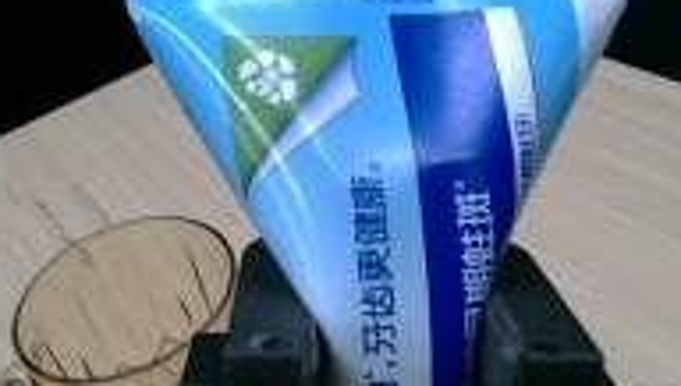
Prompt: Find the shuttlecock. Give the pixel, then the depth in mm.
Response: I don't see a shuttlecock.

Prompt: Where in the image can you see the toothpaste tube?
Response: (388, 129)

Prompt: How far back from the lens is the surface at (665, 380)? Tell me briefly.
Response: 306 millimetres from the camera.

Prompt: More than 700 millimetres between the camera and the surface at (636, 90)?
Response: nope

